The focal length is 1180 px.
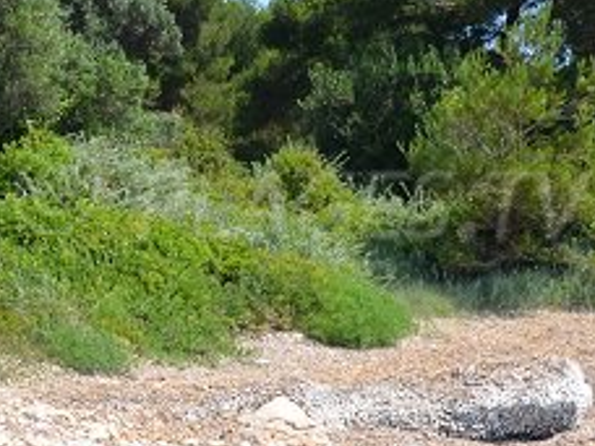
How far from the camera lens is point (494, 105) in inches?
601

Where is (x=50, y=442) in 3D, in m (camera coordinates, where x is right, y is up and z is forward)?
(-1.20, -1.07, 5.65)

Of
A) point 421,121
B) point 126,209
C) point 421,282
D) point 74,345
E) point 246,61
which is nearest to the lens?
point 74,345

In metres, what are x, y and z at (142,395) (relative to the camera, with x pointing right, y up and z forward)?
(-0.98, -1.09, 7.42)

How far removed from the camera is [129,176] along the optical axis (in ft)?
44.2

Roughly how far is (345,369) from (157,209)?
4414mm

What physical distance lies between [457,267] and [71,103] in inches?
216

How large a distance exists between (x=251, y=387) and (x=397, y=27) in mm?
14986

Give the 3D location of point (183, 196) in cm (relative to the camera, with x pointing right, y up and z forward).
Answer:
(-132, 30, 1367)

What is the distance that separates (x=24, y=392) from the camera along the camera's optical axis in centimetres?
719

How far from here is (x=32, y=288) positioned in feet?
29.6

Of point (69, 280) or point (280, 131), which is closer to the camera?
point (69, 280)

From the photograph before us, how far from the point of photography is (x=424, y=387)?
7.76m

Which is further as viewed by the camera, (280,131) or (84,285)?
(280,131)

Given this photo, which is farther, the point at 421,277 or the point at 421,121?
the point at 421,121

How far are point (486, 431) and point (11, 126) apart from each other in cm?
873

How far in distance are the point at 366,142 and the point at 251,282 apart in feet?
32.1

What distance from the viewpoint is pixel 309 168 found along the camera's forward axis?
17856 mm

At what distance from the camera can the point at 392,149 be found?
2029cm

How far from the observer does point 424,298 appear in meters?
13.6

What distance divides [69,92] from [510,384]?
9.72 metres

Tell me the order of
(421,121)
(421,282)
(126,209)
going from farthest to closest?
(421,121), (421,282), (126,209)

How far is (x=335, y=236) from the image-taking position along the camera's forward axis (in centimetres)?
1493
